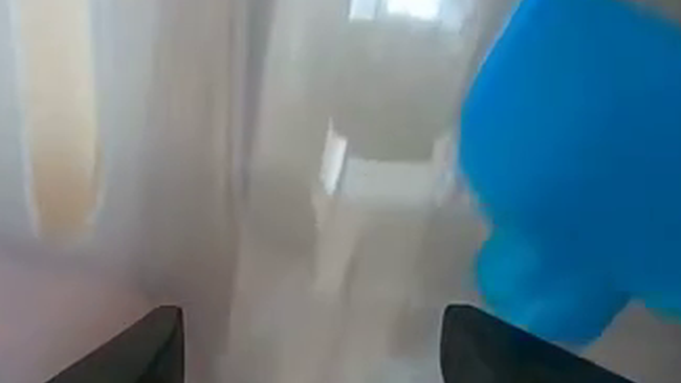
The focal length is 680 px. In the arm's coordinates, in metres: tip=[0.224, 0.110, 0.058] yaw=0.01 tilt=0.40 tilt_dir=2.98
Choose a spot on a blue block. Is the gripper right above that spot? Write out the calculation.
Blue block: at (663, 197)
Going straight down, the gripper lands at: (387, 239)
Offset right in the image ~ 0.049 m
Offset up in the image ~ 0.023 m
Image right, in the arm's axes = (cos(yaw), sin(yaw)) = (cos(0.01), sin(0.01)) = (1.000, 0.010)
Image up, in the arm's axes = (-sin(yaw), cos(yaw)) = (-0.010, 1.000)
Move = offset right * image right + offset up * image up = 0.049 * (1.000, 0.010) + 0.023 * (-0.010, 1.000) = (0.049, 0.023) m
Goal = tip + move = (0.224, 0.110) + (0.049, 0.023) = (0.273, 0.133) m
Length of the move = sqrt(0.049**2 + 0.023**2) = 0.054 m
Lined up (within 0.02 m)? 0.054 >= 0.02, so no
